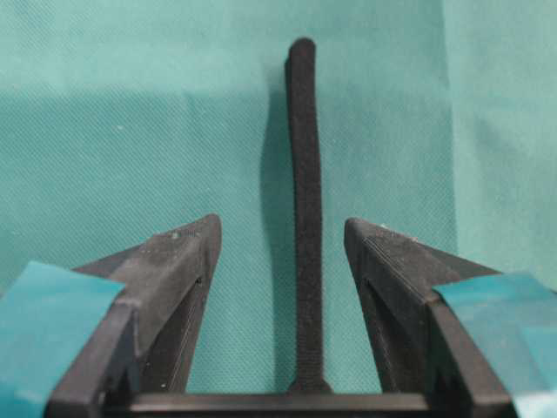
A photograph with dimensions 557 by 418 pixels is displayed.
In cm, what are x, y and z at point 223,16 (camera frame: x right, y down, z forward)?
(-1.9, -7.8, 22.7)

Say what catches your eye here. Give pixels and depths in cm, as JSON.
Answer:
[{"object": "Velcro", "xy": [305, 174], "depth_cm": 20.4}]

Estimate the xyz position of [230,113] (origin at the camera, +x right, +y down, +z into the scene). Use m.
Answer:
(-0.015, -0.036, 0.218)

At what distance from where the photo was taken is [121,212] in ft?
0.687

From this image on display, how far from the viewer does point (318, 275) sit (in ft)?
0.650

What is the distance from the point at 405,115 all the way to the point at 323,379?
0.107 m

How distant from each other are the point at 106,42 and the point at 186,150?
5.6 centimetres

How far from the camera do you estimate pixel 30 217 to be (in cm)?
20.8

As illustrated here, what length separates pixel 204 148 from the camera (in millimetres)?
215

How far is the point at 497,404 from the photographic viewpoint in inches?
2.59

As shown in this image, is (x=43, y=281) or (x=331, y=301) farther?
(x=331, y=301)

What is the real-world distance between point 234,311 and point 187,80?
9.3 centimetres

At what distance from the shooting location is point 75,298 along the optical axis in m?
0.083

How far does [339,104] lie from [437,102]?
4.0 centimetres

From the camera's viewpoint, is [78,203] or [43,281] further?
[78,203]

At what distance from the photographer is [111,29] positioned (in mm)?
224

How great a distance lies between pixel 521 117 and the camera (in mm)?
223

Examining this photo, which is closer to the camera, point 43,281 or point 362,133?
point 43,281
